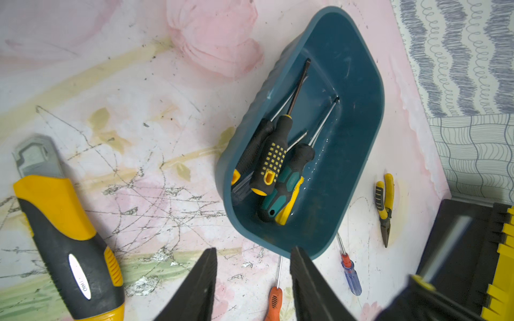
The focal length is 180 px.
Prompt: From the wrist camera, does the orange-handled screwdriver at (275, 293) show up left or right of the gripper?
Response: Right.

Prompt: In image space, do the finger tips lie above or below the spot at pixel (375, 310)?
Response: Above.

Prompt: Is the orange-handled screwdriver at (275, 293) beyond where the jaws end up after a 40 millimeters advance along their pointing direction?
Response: yes

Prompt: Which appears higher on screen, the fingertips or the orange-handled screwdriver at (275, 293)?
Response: The fingertips.

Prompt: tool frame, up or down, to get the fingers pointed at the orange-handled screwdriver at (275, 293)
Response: Down.

